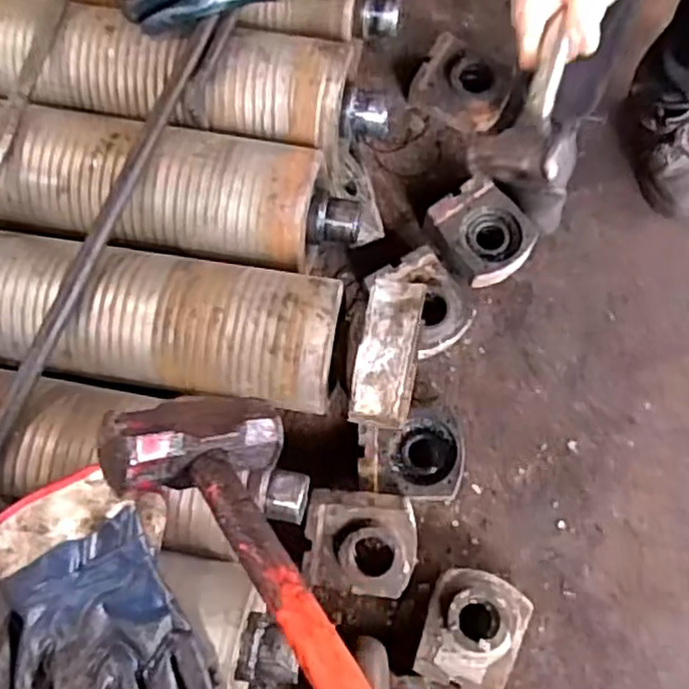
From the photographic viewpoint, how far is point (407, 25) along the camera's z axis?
1619mm

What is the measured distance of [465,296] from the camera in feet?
4.315

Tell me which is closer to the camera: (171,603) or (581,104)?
(171,603)

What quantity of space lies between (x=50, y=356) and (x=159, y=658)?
0.337m

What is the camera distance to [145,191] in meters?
0.824

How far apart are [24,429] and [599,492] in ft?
3.163

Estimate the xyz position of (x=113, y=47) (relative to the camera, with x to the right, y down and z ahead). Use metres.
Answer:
(-0.277, -0.356, 0.892)

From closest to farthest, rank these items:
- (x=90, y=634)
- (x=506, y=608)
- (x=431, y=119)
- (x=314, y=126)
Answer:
(x=90, y=634), (x=314, y=126), (x=506, y=608), (x=431, y=119)

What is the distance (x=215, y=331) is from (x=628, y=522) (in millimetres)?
867

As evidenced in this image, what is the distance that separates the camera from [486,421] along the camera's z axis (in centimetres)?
129.4

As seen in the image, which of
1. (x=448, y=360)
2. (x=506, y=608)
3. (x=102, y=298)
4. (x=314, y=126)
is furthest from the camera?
(x=448, y=360)

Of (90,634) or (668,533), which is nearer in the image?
(90,634)

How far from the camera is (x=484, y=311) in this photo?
4.500ft

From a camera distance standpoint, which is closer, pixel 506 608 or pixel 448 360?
pixel 506 608

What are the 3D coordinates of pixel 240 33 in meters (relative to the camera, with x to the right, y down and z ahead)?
(-0.123, -0.369, 0.877)

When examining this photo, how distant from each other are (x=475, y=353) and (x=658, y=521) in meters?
0.438

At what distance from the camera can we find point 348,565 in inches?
45.20

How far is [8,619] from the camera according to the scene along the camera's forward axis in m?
0.651

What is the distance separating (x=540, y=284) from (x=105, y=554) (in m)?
0.986

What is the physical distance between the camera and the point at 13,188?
0.839 metres

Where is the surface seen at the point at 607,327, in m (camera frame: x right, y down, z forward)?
(0.497, -0.032, 1.348)

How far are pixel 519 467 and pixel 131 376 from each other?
0.744 m

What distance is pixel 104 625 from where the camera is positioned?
0.637 meters
